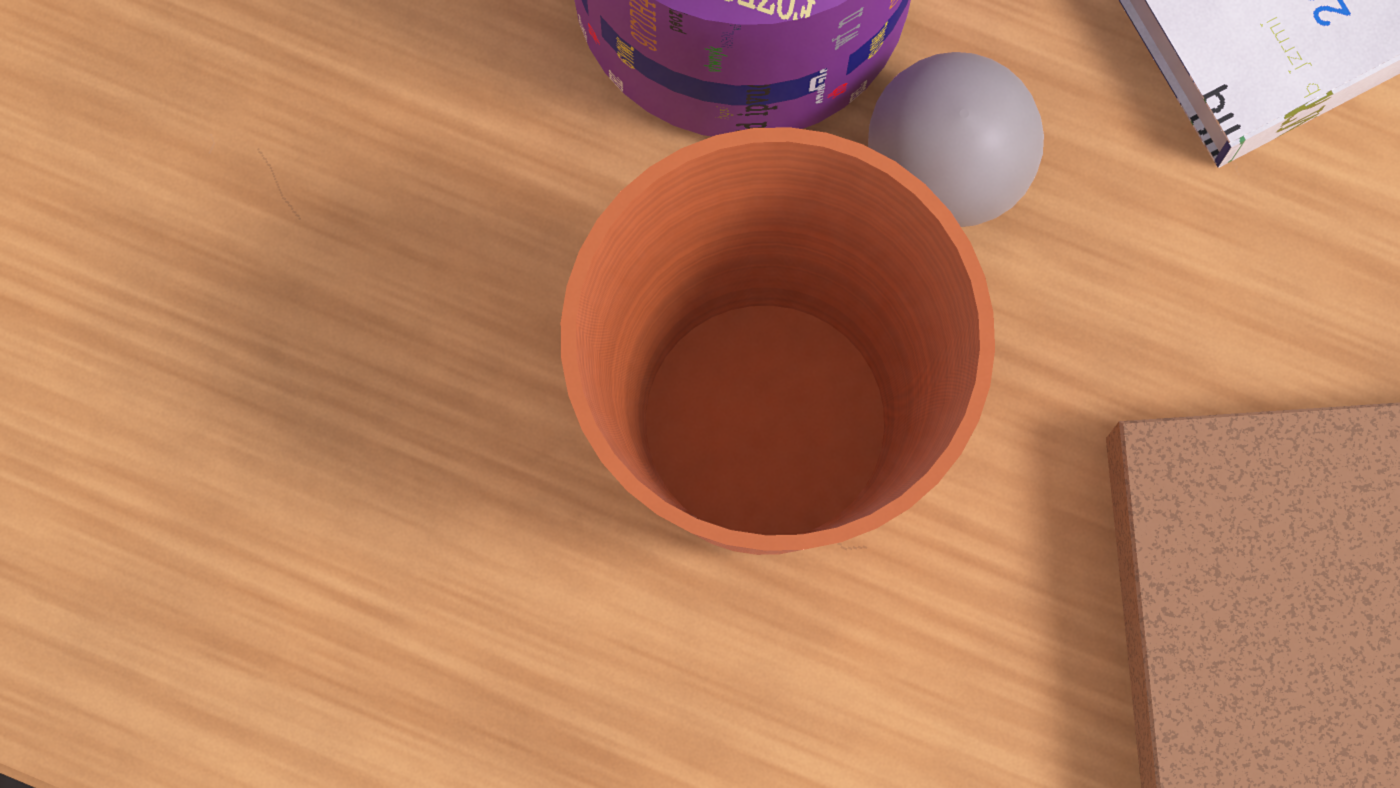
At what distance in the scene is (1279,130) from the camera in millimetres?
652

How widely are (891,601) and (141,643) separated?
170 millimetres

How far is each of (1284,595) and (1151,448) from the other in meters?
0.043

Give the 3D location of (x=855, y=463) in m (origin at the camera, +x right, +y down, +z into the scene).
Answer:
(0.035, 0.016, 0.638)

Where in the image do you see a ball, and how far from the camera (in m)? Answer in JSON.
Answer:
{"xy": [961, 132], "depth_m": 0.618}

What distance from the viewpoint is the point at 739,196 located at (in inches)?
23.11

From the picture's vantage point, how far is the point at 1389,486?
620mm

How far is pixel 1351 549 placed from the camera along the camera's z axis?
0.617 metres

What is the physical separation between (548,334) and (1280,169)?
176 millimetres

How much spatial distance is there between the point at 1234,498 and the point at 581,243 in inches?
6.32

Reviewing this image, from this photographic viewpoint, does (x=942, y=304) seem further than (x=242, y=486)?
No

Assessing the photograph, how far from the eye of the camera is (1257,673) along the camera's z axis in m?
0.611

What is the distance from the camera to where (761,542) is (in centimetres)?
54.7

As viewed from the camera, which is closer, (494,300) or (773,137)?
(773,137)

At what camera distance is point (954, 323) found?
0.574 m

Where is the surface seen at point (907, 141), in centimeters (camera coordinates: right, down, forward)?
(4.6, -5.6, 62.2)

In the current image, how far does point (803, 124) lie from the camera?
2.130ft
